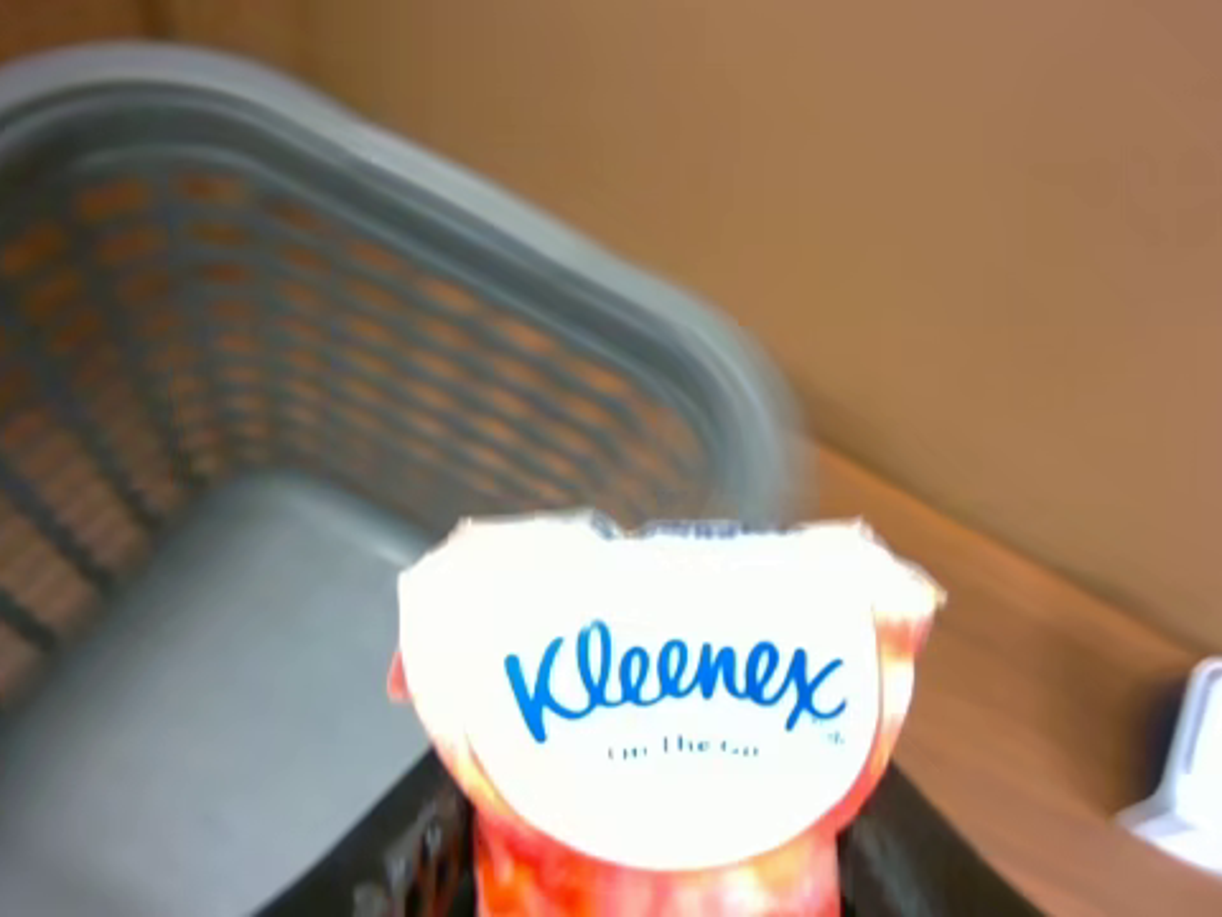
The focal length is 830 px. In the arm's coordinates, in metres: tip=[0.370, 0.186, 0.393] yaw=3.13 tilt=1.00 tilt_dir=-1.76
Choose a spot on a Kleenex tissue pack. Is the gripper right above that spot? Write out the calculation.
Kleenex tissue pack: at (670, 686)
Going straight down, the gripper lands at: (651, 753)
Gap right in the picture ≈ -0.008 m (measured parallel to the ground, though from here the point appears right of the landing spot)
Gap up in the picture ≈ -0.001 m
Picture right, in the arm's axes = (cos(yaw), sin(yaw)) = (cos(3.13), sin(3.13)) = (-1.000, 0.012)
Picture up, in the arm's axes = (-sin(yaw), cos(yaw)) = (-0.012, -1.000)
Move = gap right * picture right + gap up * picture up = -0.008 * (-1.000, 0.012) + (-0.001) * (-0.012, -1.000) = (0.008, 0.001) m
New position = tip + move = (0.370, 0.186) + (0.008, 0.001) = (0.378, 0.187) m
Distance to move = sqrt(0.008^2 + 0.001^2) = 0.008 m
Lined up (within 0.02 m)? 0.008 < 0.02, so yes
